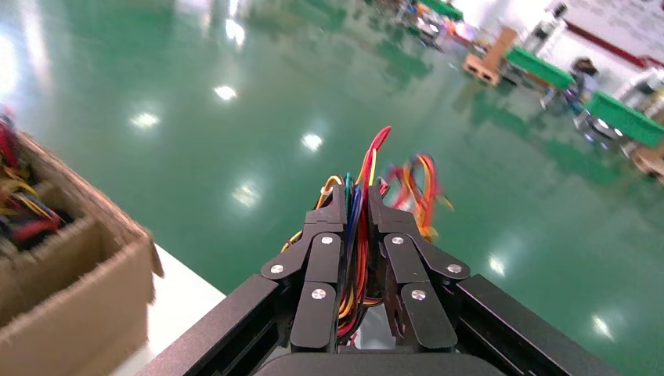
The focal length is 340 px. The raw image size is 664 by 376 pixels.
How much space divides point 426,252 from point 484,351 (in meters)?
0.031

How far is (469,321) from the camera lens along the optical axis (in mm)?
93

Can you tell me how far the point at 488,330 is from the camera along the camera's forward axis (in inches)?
3.44

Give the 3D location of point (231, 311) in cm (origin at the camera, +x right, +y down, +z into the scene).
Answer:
(-2.5, 2.9, 8.3)

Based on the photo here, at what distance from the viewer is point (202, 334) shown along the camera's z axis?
0.076 meters

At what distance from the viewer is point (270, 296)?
90 mm

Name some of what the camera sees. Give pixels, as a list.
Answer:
- wires (361, 227)

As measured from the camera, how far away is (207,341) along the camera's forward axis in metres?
0.074

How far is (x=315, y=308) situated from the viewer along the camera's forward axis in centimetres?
8.3

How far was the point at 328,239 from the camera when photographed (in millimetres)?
113

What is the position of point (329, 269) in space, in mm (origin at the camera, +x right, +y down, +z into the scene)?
(-1, 22, 98)

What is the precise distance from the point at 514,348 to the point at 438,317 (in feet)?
0.067

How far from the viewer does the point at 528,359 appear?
7.7 cm
